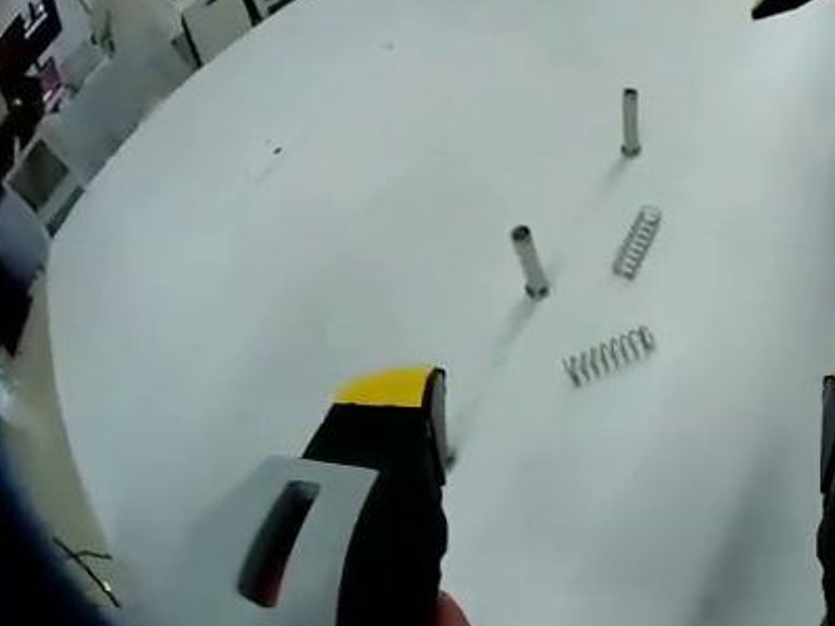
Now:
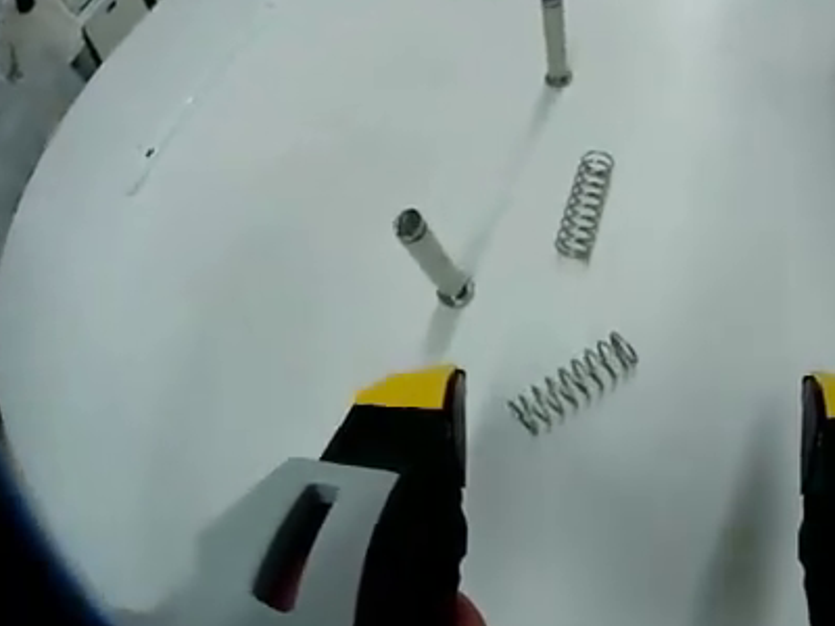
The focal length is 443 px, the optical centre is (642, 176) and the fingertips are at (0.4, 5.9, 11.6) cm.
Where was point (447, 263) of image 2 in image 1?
[538, 267]
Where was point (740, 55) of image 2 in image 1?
[773, 143]
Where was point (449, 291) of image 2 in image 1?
[534, 286]
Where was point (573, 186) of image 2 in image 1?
[630, 229]
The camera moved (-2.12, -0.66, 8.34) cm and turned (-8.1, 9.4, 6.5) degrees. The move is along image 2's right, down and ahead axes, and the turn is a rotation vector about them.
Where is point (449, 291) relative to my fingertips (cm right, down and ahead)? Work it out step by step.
In image 1: (534, 286)
Lens distortion: significant, but it mostly cancels in the depth
With the camera's turn undone = (534, 286) rotated by (8.1, -9.4, -6.5) degrees = (468, 241)
Parallax in y = 241 − 291 = -50 px
Pixels from centre = 241 − 176 = 65 px
Depth = (focal length × move down − pixels from centre × move ahead) / parallax = (443 × (-0.66) − 65 × 8.34) / (-50) = (-292.38 − 542.1) / (-50) = -834.48 / (-50) = 16.7 cm
Right of the camera ≈ -8.0 cm
Down from the camera ≈ 4.8 cm
Offset = (right, down, depth) − fingertips = (-8.0, 4.8, 16.7) − (0.4, 5.9, 11.6) = (-8.4, -1.1, 5.1) cm
Is that point where the fingertips would close? no
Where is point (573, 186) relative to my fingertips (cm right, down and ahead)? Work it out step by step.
In image 1: (630, 229)
Lens distortion: too large to triangulate
Estimated depth ≈ 20.5 cm
Right of the camera = (x − centre x) × depth / focal length = (573 − 642) × 20.5 / 443 = -3.2 cm
Down from the camera = (y − centre y) × depth / focal length = (186 − 176) × 20.5 / 443 = 0.5 cm
Offset = (right, down, depth) − fingertips = (-3.2, 0.5, 20.5) − (0.4, 5.9, 11.6) = (-3.6, -5.4, 8.9) cm
Is that point where the fingertips would close? no
